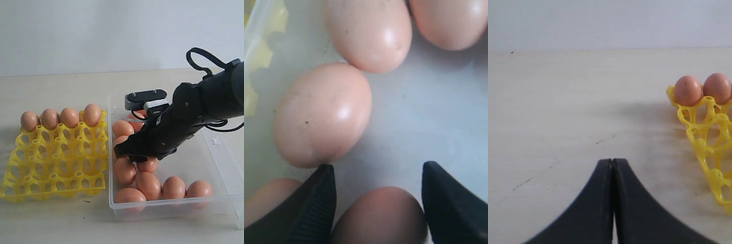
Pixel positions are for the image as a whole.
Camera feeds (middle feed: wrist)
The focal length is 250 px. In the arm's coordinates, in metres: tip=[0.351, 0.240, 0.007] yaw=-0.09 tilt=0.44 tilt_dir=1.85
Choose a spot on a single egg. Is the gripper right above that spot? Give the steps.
Single egg: pixel (380, 216)
Going straight down, the gripper lands at: (378, 182)
Error right in the image ≈ 0.005 m
Error up in the image ≈ -0.008 m
Image right, in the arm's axes = (cos(yaw), sin(yaw)) = (cos(-0.09), sin(-0.09)) = (0.996, -0.090)
Image up, in the arm's axes = (-sin(yaw), cos(yaw)) = (0.090, 0.996)
Move = error right · image right + error up · image up = 0.005 · (0.996, -0.090) + (-0.008) · (0.090, 0.996) = (0.004, -0.008) m
Goal = tip + move = (0.351, 0.240) + (0.004, -0.008) = (0.355, 0.232) m
Distance to move = √(0.004² + (-0.008)²) = 0.009 m
Lined up (within 0.02 m)? 0.009 < 0.02, so yes
